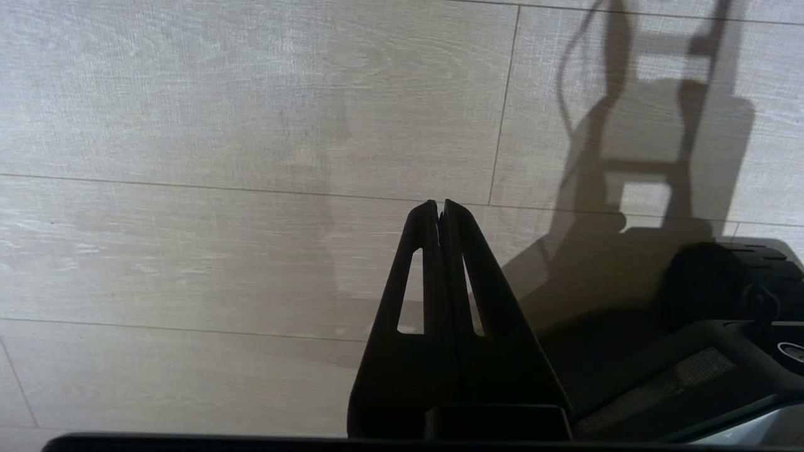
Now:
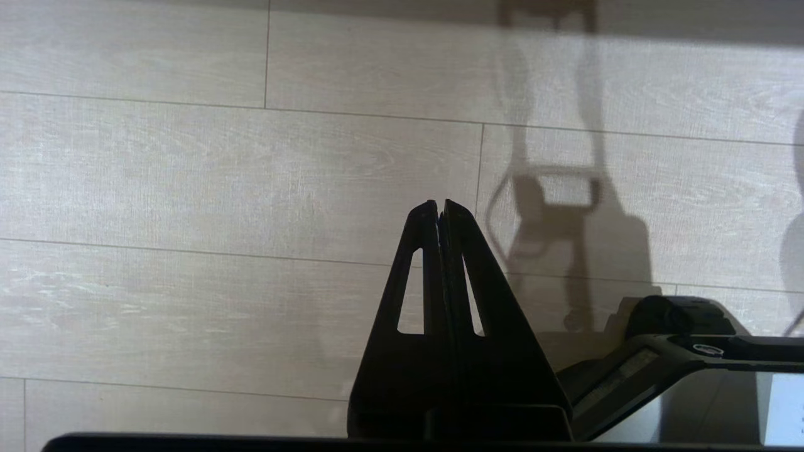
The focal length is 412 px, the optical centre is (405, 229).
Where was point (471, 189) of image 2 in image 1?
[496, 103]
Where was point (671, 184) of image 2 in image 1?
[768, 95]
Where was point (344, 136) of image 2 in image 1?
[322, 26]
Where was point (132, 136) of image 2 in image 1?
[24, 26]
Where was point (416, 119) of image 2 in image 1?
out of view
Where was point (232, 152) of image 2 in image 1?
[169, 51]
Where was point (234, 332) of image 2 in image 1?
[212, 273]
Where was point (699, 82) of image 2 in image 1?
out of view
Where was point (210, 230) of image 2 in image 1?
[161, 157]
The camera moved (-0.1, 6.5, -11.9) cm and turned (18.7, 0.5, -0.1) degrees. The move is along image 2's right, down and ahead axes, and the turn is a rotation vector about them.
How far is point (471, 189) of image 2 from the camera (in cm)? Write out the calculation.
In image 1: (496, 103)
Lens distortion: small
Corrected for the turn = (496, 103) rotated by (-18.7, -0.5, 0.1) degrees = (488, 241)
Shift in y = 241 - 189 = 52 px
Pixels from centre = 241 - 229 = 12 px
Depth = (focal length × move down - pixels from centre × move ahead) / shift = (412 × 6.5 - 12 × (-11.9)) / 52 = (2678 - (-142.8)) / 52 = 2820.8 / 52 = 54.2 cm
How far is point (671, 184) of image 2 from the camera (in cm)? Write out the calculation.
In image 1: (768, 95)
Lens distortion: small
Corrected for the turn = (768, 95) rotated by (-18.7, -0.5, 0.1) degrees = (744, 235)
Shift in x = 744 - 671 = 73 px
Pixels from centre = 744 - 405 = 339 px
Depth = (focal length × move right - pixels from centre × move ahead) / shift = (412 × (-0.1) - 339 × (-11.9)) / 73 = (-41.2 - (-4034.1)) / 73 = 3992.9 / 73 = 54.7 cm
